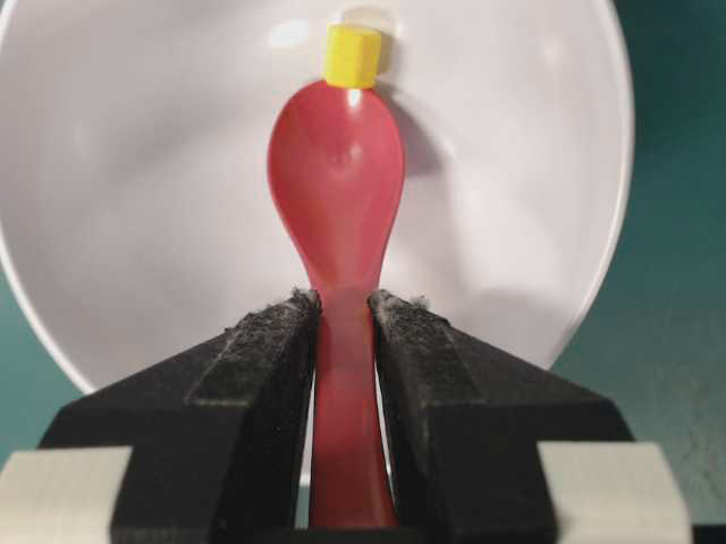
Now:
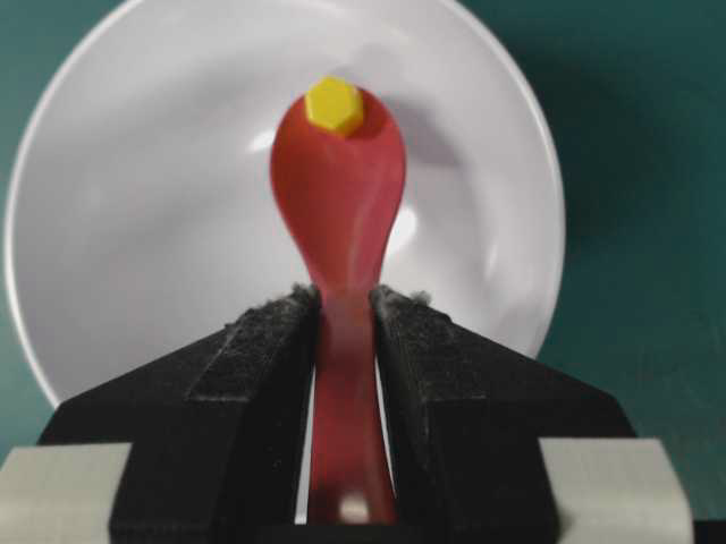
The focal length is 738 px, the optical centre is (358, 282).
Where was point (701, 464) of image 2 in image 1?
[712, 408]
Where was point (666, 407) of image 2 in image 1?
[685, 350]
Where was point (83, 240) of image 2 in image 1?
[63, 142]
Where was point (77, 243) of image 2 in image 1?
[57, 145]
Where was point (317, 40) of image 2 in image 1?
out of view
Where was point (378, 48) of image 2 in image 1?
out of view
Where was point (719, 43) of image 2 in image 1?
out of view
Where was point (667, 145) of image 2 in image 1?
out of view
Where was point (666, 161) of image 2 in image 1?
out of view
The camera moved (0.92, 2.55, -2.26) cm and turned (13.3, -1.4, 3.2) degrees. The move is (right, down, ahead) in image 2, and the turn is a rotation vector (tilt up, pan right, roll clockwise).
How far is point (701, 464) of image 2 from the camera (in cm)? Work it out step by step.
In image 1: (712, 408)
Lens distortion: small
With the camera's turn undone = (712, 408) rotated by (-13.3, 1.4, -3.2) degrees = (772, 575)
Disparity in y = 575 - 464 = 111 px
Pixels from centre = 575 - 282 = 293 px
Depth = (focal length × move down - pixels from centre × move ahead) / disparity = (738 × 2.55 - 293 × (-2.26)) / 111 = (1881.9 - (-662.18)) / 111 = 2544.08 / 111 = 22.9 cm
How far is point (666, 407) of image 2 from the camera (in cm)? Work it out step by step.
In image 1: (685, 350)
Lens distortion: small
With the camera's turn undone = (685, 350) rotated by (-13.3, 1.4, -3.2) degrees = (732, 511)
Disparity in y = 511 - 407 = 104 px
Pixels from centre = 511 - 282 = 229 px
Depth = (focal length × move down - pixels from centre × move ahead) / disparity = (738 × 2.55 - 229 × (-2.26)) / 104 = (1881.9 - (-517.54)) / 104 = 2399.44 / 104 = 23.1 cm
